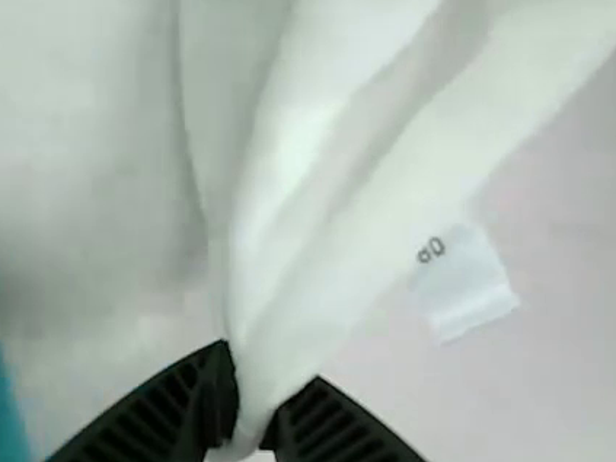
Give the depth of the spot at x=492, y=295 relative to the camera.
I'd estimate 16.5 cm.
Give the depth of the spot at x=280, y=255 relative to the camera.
I'd estimate 12.3 cm.
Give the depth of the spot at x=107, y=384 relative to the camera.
I'd estimate 15.4 cm.
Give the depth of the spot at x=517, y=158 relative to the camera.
I'd estimate 14.9 cm.
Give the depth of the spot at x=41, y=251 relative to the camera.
I'd estimate 13.6 cm.
